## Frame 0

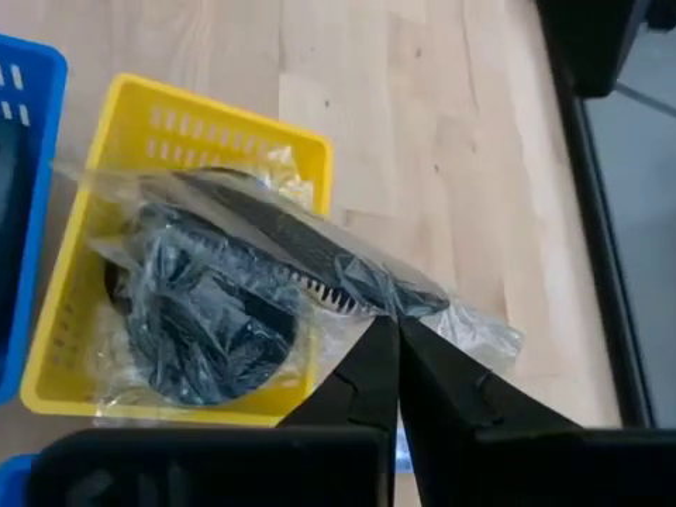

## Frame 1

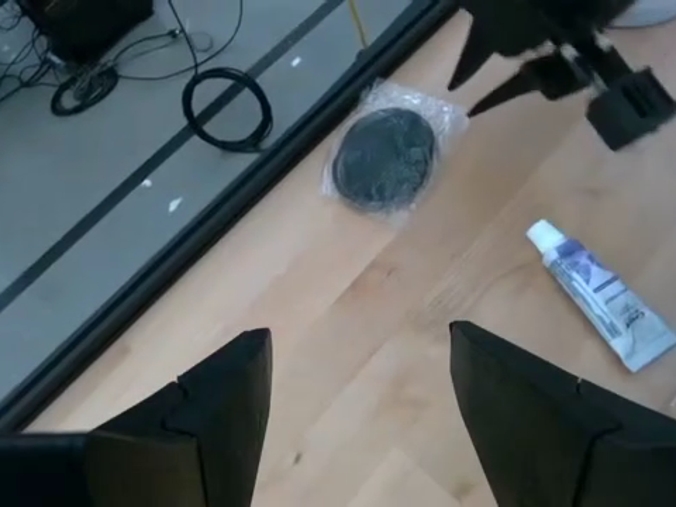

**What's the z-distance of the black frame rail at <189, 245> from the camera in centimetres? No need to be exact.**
36

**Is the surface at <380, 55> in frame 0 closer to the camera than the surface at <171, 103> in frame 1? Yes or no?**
yes

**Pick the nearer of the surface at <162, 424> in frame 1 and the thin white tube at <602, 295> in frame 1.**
surface at <162, 424> in frame 1

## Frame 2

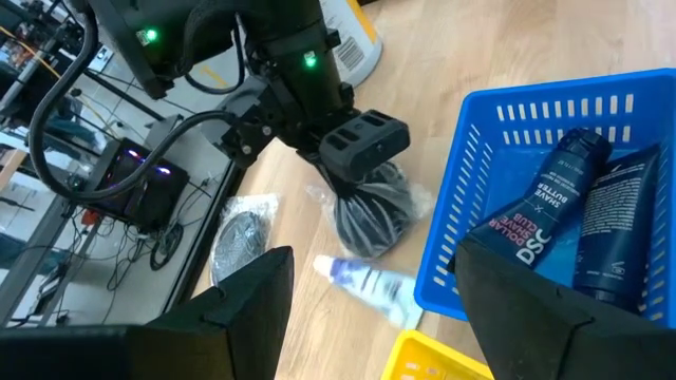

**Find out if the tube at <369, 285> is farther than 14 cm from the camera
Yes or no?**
yes

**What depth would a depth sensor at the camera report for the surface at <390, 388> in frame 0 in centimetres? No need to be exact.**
7

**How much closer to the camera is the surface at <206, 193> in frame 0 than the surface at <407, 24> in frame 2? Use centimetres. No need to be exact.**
22

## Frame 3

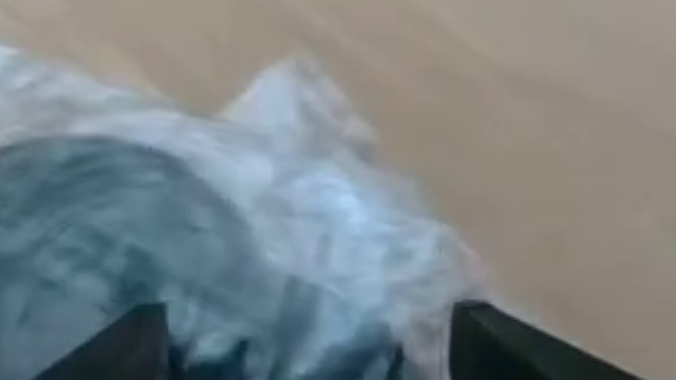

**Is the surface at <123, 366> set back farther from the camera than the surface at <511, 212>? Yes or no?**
no

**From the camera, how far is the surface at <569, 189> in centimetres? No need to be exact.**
15

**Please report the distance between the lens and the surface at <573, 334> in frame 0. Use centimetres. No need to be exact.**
38

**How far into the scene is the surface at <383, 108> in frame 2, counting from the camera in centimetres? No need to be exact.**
37

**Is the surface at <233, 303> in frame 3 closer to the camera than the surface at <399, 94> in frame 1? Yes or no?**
yes

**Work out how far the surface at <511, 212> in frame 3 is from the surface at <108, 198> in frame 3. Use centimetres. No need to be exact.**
7

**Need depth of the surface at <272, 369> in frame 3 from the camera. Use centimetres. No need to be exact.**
13

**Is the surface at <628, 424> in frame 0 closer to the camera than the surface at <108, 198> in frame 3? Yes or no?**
no

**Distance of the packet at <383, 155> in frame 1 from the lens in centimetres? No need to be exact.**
37

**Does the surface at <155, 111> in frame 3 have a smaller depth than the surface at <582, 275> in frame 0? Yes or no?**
yes

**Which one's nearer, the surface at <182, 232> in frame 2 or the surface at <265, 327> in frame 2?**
surface at <265, 327> in frame 2

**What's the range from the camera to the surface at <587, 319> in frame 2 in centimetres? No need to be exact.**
6

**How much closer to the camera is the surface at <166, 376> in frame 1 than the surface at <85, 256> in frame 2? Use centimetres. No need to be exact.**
200

